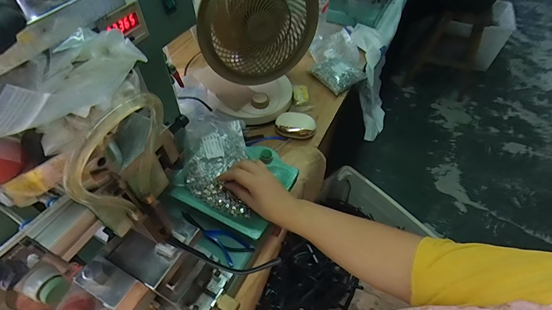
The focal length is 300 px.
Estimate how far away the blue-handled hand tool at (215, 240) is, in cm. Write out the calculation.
Edges: (182, 211), (234, 266)
Actual size across the line of sight: about 12.0 cm
Size in pixels = sqrt((234 - 182)^2 + (266 - 211)^2) = 76 px
Distance = focal length * actual size / size in pixels = 300 * 12.0 / 76 = 47.4 cm
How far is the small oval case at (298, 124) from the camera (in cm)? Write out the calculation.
Edges: (275, 122), (316, 128)
Actual size across the line of sight: about 9.2 cm
Size in pixels = sqrt((316 - 275)^2 + (128 - 122)^2) = 41 px
Distance = focal length * actual size / size in pixels = 300 * 9.2 / 41 = 67.3 cm
